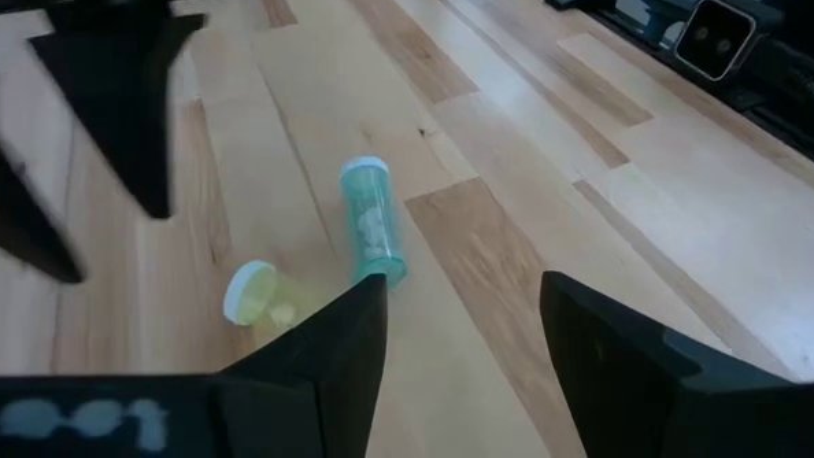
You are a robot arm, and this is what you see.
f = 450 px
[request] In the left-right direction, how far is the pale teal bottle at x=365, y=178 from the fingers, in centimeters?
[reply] My estimate is 4.1 centimeters left.
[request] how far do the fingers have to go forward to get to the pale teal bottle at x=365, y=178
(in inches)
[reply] About 4.5 inches along the axis.
